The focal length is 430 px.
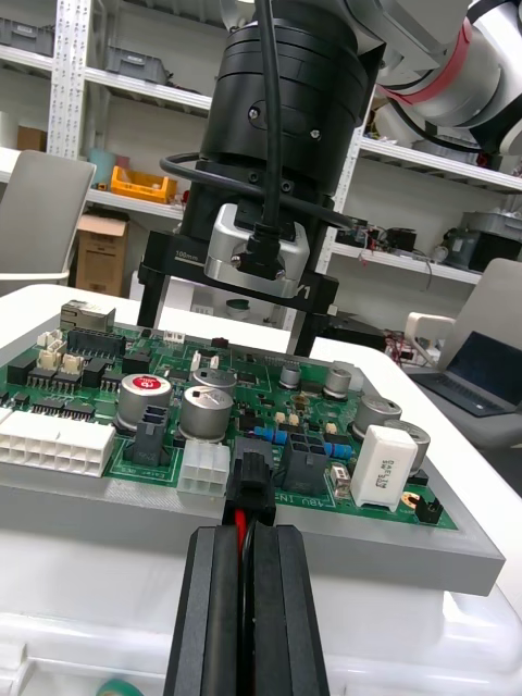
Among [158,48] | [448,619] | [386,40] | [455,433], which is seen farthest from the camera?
[158,48]

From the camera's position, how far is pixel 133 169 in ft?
8.15

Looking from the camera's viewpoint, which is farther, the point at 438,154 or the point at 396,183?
the point at 396,183

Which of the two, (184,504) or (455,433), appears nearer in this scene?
(184,504)

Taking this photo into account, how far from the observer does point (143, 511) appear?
119mm

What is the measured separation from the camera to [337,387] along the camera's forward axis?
22.3 cm

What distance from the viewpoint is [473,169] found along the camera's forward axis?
92.86 inches

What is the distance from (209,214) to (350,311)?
8.764 ft

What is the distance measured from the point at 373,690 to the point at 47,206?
1.29 m

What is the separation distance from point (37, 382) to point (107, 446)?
6.4 centimetres

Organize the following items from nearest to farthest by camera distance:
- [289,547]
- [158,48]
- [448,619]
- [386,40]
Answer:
1. [289,547]
2. [448,619]
3. [386,40]
4. [158,48]

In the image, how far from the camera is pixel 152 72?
2.03 m

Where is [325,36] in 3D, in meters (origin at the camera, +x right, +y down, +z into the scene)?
(0.036, -0.161, 0.219)

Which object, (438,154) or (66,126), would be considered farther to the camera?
(438,154)

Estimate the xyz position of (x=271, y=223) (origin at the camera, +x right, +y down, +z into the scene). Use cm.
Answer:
(0.5, -4.5, 15.7)

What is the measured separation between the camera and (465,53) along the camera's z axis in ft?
0.99

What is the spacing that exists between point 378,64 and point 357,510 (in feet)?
0.85

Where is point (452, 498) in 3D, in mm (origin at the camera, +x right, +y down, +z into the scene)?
(69, 54, 150)

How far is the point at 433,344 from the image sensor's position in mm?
1776

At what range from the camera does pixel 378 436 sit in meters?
0.13

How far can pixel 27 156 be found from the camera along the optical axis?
4.163 feet

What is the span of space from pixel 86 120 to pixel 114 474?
8.284ft

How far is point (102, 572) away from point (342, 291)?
275.7 centimetres
